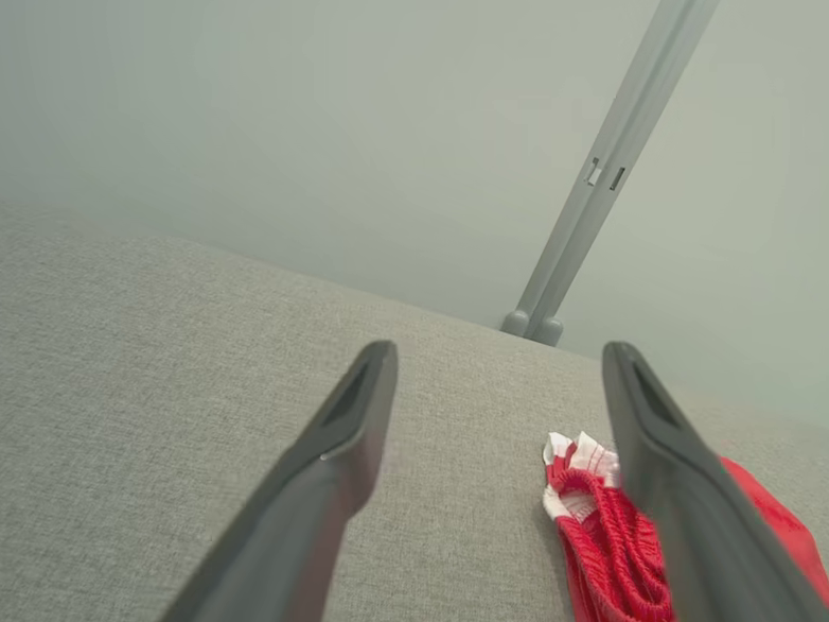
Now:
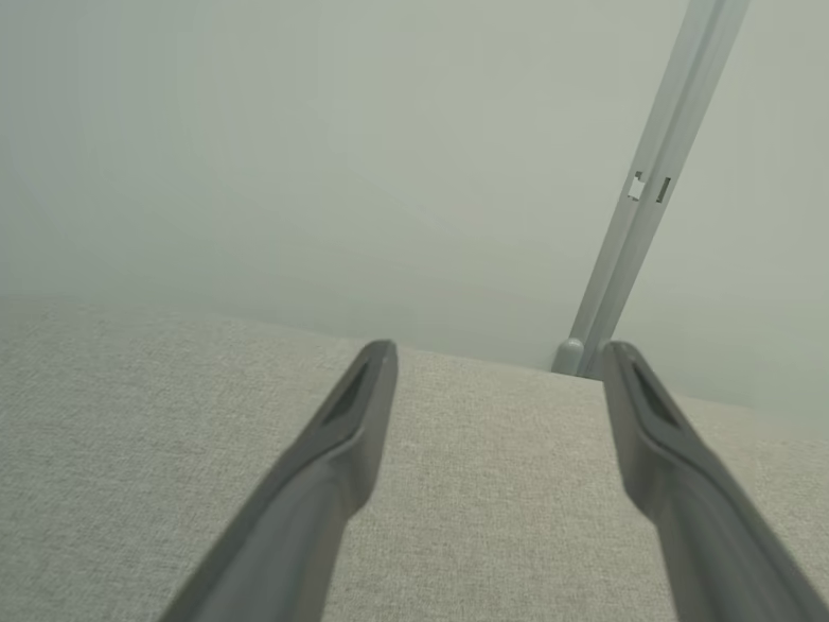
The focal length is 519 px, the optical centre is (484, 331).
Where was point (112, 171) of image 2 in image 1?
[83, 95]
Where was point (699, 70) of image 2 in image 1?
[660, 70]
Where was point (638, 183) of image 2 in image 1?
[595, 169]
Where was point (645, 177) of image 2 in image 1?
[601, 164]
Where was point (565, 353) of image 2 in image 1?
[512, 323]
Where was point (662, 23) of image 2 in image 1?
[631, 21]
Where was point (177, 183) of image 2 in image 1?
[148, 115]
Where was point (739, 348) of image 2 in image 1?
[672, 335]
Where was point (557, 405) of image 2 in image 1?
[494, 355]
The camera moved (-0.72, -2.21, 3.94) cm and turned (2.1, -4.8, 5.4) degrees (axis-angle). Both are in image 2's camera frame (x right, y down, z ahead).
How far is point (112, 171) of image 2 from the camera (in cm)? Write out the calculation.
In image 1: (83, 95)
Lens distortion: too large to triangulate
Estimated depth ≈ 56.4 cm
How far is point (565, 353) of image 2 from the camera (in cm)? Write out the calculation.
In image 1: (512, 323)
Lens distortion: small
Without the rotation = (512, 323) rotated by (-2.1, 4.8, -5.4) degrees = (556, 337)
Shift in y = 337 - 353 = -16 px
Pixels from centre = 337 - 331 = 6 px
Depth = (focal length × move down - pixels from centre × move ahead) / shift = (519 × (-2.21) - 6 × 3.94) / (-16) = (-1146.99 - 23.64) / (-16) = -1170.63 / (-16) = 73.2 cm
